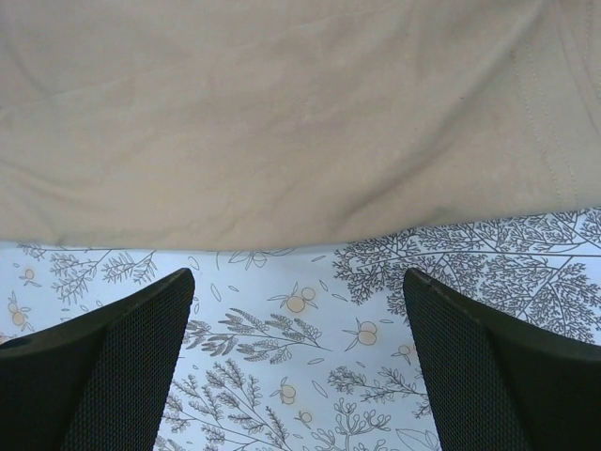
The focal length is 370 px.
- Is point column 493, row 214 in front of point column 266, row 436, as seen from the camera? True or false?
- true
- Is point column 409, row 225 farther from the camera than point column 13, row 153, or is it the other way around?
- point column 13, row 153
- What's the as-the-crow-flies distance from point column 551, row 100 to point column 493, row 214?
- 6.2 centimetres
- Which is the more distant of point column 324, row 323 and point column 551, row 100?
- point column 324, row 323
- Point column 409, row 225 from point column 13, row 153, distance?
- 29.5 centimetres
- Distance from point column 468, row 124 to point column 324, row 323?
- 13.9 centimetres
